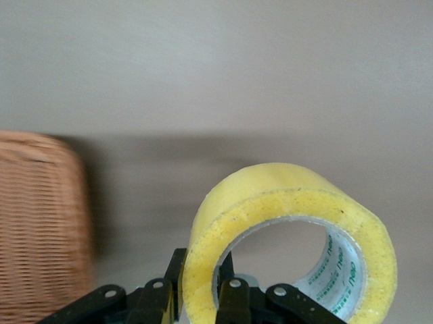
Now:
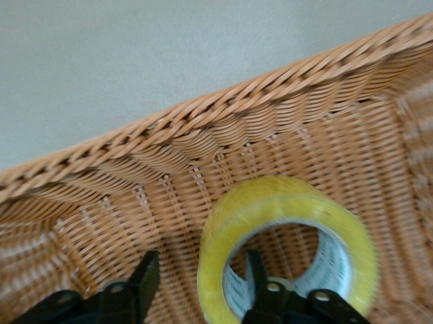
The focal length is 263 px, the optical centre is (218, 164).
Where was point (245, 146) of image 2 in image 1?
out of view
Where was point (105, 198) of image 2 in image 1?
out of view
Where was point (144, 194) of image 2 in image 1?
out of view
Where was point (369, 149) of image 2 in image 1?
[31, 195]
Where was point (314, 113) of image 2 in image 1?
out of view
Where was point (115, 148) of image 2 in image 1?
out of view
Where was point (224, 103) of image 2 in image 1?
out of view
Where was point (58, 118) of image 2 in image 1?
out of view
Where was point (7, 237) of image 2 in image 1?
out of view
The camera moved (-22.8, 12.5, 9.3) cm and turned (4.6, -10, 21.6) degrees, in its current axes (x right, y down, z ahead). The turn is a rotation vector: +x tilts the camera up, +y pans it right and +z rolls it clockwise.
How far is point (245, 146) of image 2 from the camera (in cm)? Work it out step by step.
Same point in image 1: out of view, so can't triangulate
Depth ≈ 19.2 cm
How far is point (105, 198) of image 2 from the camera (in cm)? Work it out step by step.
Same point in image 1: out of view, so can't triangulate
Depth ≈ 19.5 cm
